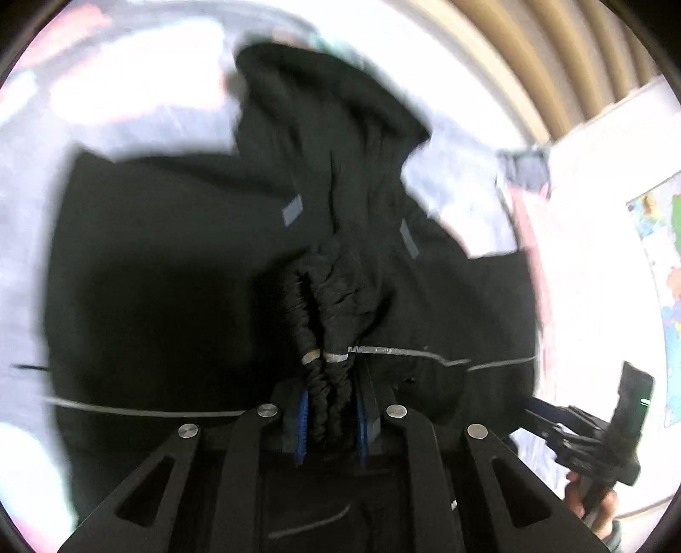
Quick one: the spot at pixel (x=506, y=216) or the spot at pixel (x=227, y=243), which is farther out from the camera?
Answer: The spot at pixel (x=506, y=216).
Can you tell how far the black hoodie seen at (x=170, y=276) is from the camera?
Answer: 13.3 cm.
